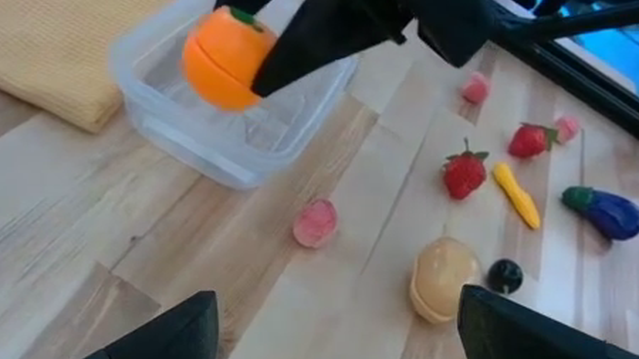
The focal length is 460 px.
> Is the strawberry located at 465,169 within 5 cm of the gripper's line of approach? Format: JSON
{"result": false}
> Is the orange fruit within 5 cm of the gripper's line of approach? Format: JSON
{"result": false}
> Depth of the orange fruit from the viewer (centimetres)? Format: JSON
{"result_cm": 23.2}
> Would a 11 cm advance of the TCP along its approach vector fall short of the strawberry located at 465,169? Format: JSON
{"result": true}
